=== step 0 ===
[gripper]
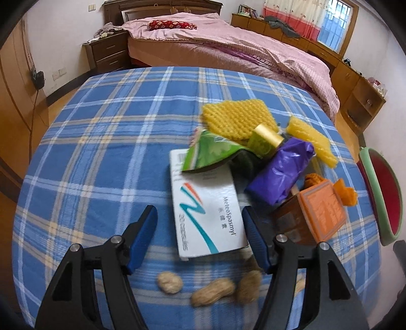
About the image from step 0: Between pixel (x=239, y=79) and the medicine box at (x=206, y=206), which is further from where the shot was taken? pixel (x=239, y=79)
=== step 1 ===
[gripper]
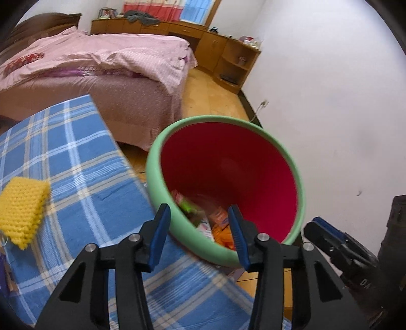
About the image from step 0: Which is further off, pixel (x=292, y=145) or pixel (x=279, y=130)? pixel (x=279, y=130)
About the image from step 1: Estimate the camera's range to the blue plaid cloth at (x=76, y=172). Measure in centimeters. 14.2 centimeters
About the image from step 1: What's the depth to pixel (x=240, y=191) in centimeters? 35.3 centimeters
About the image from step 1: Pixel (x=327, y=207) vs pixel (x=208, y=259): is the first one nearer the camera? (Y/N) N
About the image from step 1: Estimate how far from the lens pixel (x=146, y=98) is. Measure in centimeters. 58.9 centimeters
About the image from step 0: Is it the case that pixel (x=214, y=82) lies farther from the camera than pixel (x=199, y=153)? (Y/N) Y
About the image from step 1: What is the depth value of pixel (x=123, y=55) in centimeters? 47.2 centimeters
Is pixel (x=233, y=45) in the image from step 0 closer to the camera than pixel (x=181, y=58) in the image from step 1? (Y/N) Y
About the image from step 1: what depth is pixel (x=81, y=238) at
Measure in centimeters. 10.4 centimeters
